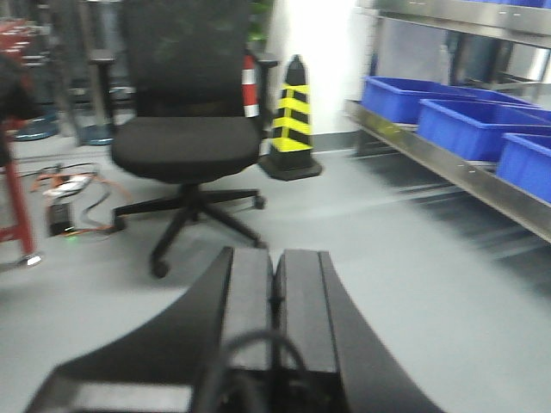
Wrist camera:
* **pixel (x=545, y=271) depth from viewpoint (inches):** 63.7
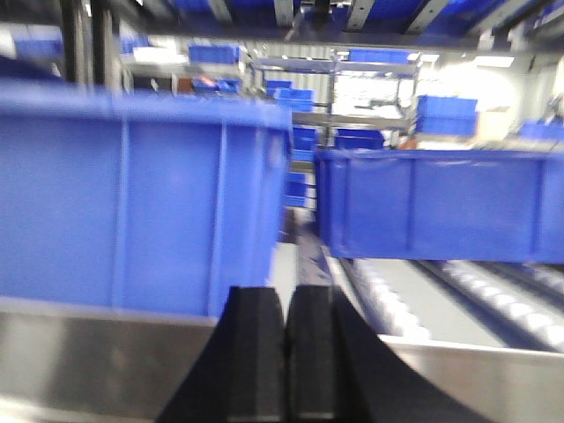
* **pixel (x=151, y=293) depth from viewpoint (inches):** 12.2
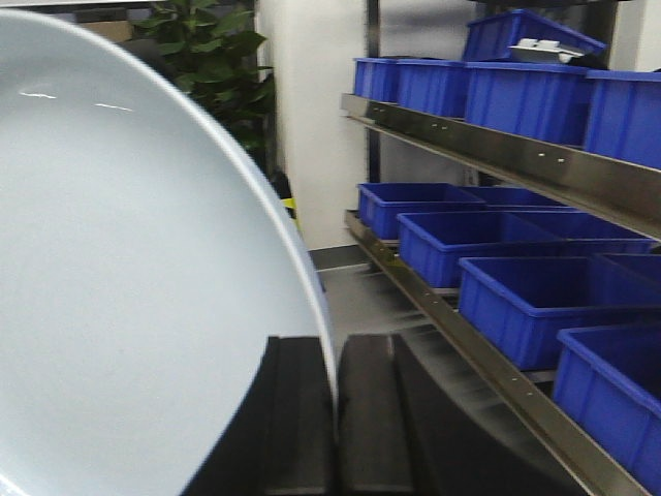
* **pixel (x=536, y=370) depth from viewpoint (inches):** 51.3
